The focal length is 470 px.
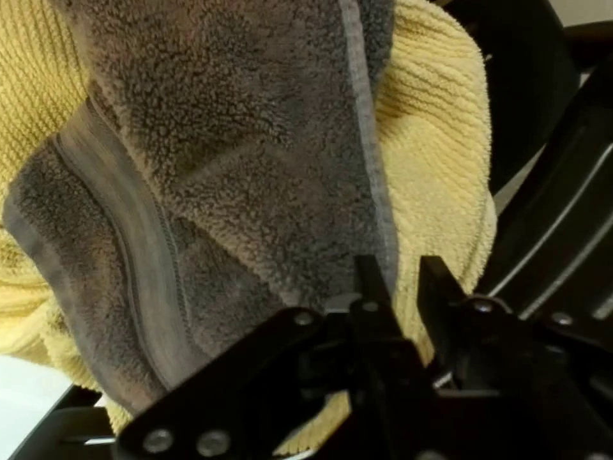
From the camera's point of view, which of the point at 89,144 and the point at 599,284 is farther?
the point at 89,144

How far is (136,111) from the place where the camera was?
0.698ft

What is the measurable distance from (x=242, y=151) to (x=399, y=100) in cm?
10.5

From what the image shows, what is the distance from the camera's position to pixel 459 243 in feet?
0.771

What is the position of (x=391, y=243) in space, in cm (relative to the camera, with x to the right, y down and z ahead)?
(3.8, 0.6, 20.7)

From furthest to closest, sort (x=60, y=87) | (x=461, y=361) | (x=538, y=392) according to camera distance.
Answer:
(x=60, y=87) > (x=461, y=361) > (x=538, y=392)

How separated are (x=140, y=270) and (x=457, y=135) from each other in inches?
7.35

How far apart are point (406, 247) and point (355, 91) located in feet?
0.251

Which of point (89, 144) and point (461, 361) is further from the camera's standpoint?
point (89, 144)

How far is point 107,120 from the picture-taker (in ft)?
0.872

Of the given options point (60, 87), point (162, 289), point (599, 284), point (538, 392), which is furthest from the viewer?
point (60, 87)

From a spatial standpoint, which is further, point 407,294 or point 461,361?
point 407,294

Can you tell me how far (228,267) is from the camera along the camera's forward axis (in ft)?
0.703

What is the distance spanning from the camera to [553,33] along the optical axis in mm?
295

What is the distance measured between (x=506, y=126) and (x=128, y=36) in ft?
0.803

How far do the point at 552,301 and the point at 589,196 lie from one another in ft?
0.162

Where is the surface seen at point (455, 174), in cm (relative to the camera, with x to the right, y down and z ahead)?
(8.1, -3.0, 25.2)

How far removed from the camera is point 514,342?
0.337 feet

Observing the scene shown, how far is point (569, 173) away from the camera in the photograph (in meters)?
0.219

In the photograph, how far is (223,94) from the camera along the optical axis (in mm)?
210

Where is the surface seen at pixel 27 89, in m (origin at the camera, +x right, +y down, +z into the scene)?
(-0.168, -0.085, 0.289)

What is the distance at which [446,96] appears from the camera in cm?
26.3

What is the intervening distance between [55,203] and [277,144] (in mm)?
146
